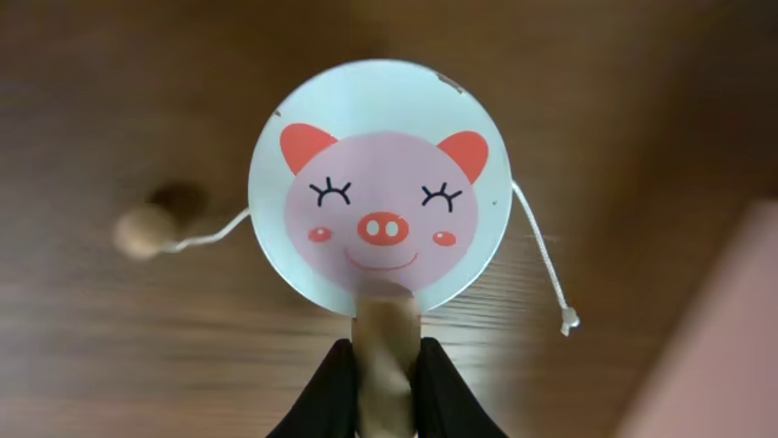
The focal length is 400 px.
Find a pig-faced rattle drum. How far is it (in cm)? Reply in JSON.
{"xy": [382, 186], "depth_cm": 6.9}
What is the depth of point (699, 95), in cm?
12.6
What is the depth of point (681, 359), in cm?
16.3
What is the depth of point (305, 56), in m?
0.09
